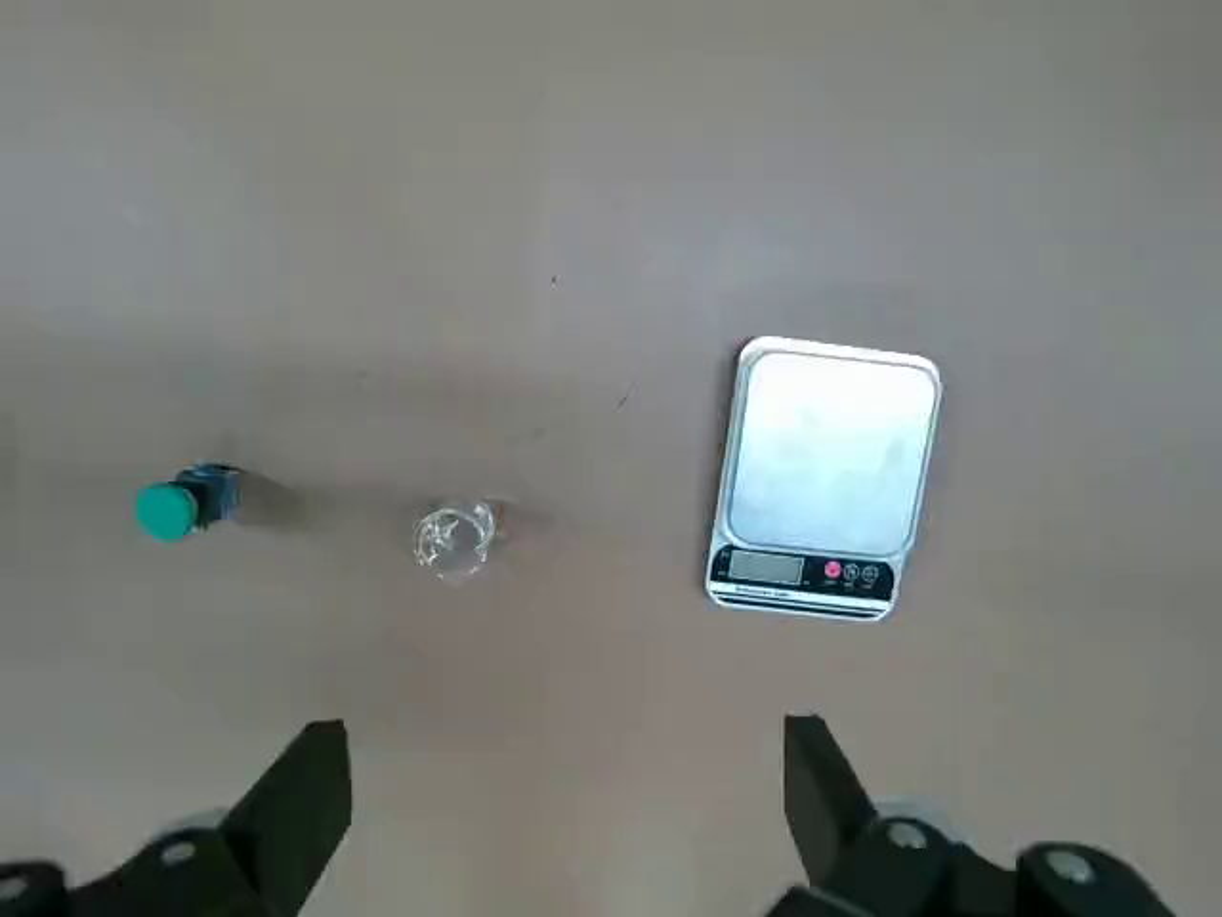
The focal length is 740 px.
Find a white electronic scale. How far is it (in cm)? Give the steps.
Location: (825, 476)
Opposite edges: (804, 616), (843, 346)
Size in pixels = √((843 - 804)² + (616 - 346)²) = 273 px
Actual size ≈ 20.5 cm
Distance from the camera = focal length · actual size / size in pixels = 740 · 20.5 / 273 = 55.6 cm
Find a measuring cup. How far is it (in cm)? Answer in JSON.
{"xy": [455, 541], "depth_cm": 56.5}
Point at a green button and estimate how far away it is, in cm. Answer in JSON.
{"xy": [170, 509], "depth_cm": 48.1}
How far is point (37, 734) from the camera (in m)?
0.585
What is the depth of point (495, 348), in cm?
54.0
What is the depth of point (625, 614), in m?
0.578
